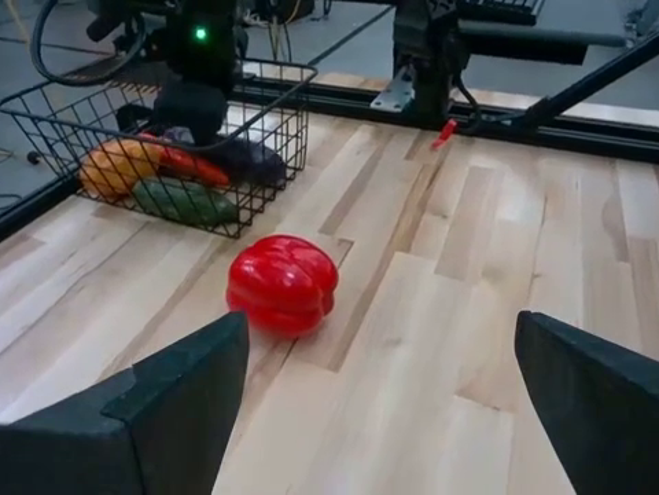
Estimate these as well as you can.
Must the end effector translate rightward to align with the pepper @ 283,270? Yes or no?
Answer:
no
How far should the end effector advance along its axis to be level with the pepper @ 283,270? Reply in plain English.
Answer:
About 217 mm along the axis.
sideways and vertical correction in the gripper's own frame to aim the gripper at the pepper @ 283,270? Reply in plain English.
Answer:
You'd move 57 mm left and 73 mm down.
